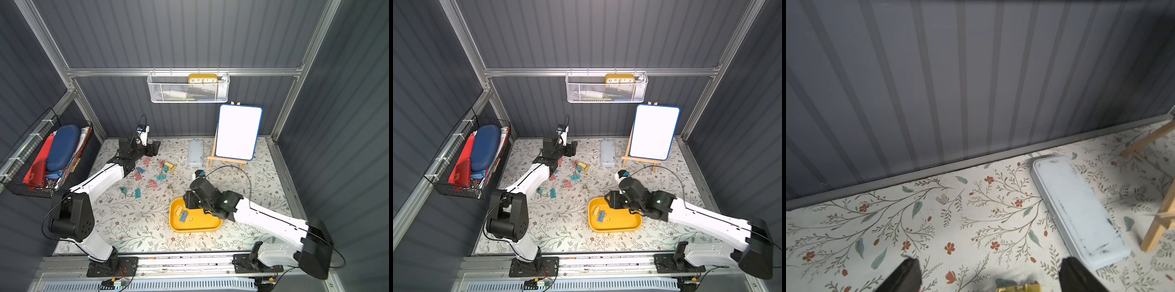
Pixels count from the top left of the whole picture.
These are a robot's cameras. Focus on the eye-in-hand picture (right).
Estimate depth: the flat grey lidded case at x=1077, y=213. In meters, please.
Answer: I'd estimate 0.331 m.
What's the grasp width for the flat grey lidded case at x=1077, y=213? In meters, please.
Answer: Around 0.091 m across.
